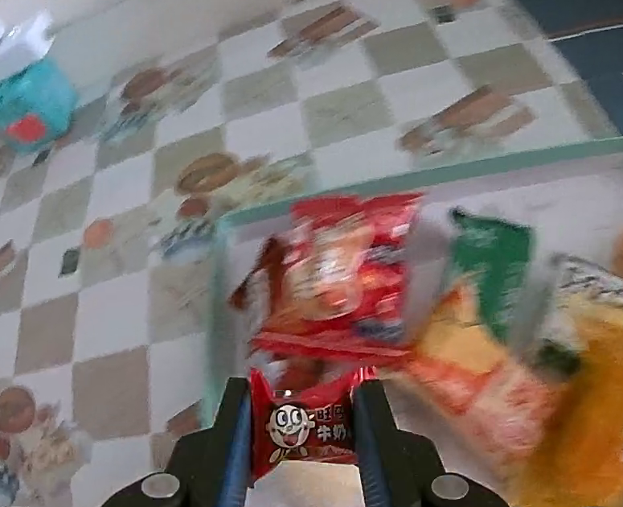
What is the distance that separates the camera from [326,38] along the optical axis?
0.430m

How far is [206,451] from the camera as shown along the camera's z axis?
86 mm

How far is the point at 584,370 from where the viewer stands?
20.2 centimetres

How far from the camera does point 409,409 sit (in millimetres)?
232

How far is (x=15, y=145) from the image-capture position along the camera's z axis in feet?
1.534

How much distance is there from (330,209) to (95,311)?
0.205 m

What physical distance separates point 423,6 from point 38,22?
369mm

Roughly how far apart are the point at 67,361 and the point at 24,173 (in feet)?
0.830

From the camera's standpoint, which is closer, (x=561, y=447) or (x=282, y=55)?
(x=561, y=447)

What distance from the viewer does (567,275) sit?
0.235 m

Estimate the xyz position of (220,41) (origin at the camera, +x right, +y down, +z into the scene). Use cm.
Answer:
(-9.2, -21.8, 46.9)

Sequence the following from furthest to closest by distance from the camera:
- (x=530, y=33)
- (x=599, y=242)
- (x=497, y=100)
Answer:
1. (x=530, y=33)
2. (x=497, y=100)
3. (x=599, y=242)

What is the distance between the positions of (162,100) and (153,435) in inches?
12.47

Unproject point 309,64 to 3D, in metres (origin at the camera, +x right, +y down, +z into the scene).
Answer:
(-0.001, -0.168, 0.418)

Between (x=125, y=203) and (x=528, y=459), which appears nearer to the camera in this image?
(x=528, y=459)

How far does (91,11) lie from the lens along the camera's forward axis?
435 millimetres

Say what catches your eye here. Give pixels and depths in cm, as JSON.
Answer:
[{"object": "small red candy packet", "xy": [301, 427], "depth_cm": 10.9}]

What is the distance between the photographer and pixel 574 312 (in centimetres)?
22.4
